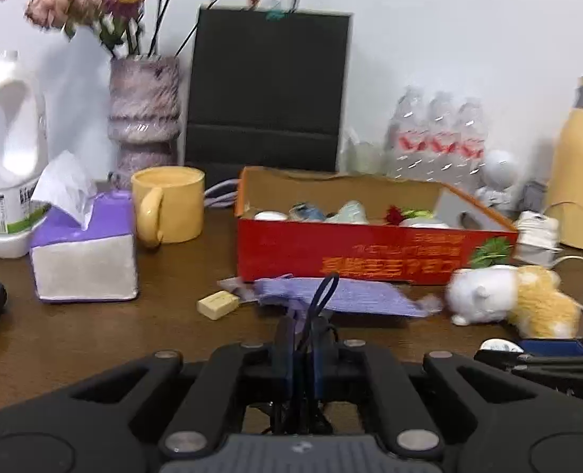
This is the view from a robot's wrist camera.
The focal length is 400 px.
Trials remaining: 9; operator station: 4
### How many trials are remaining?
There are 9 trials remaining.

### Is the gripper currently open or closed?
It appears closed.

### quick q: the tissue box at (85, 256) farther from cam than the red cardboard box at (375, 253)?
No

### What's the camera's distance to pixel (514, 42) (cm)? No need to be exact. Answer in a sentence.
The camera is 64 cm from pixel (514, 42).

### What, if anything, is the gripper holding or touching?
The gripper appears to be holding a dark, thin, looped object that resembles a cable or strap.

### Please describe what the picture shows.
The picture shows a dark wooden table bearing an open red box, a yellow mug, a tissue box, a plush toy and various other items, with part of a black gripper in the foreground.

